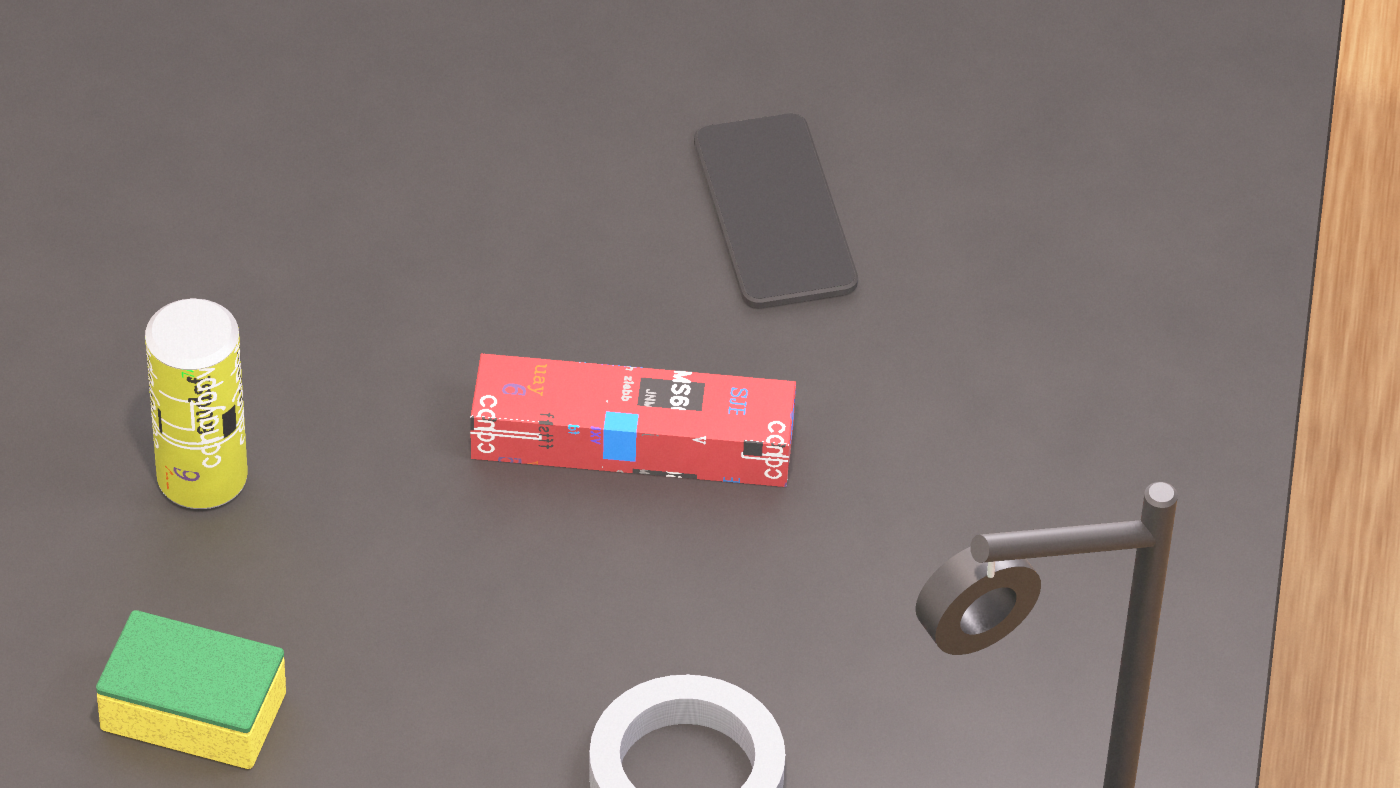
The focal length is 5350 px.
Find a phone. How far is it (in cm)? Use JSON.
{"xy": [775, 210], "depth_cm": 327.6}
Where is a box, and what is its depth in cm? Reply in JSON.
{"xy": [633, 420], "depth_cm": 312.5}
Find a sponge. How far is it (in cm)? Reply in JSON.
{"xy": [191, 689], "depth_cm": 298.9}
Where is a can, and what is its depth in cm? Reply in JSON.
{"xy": [197, 403], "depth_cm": 304.6}
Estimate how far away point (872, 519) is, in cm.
313.2
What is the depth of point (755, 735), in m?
2.999
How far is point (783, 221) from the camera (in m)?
3.271
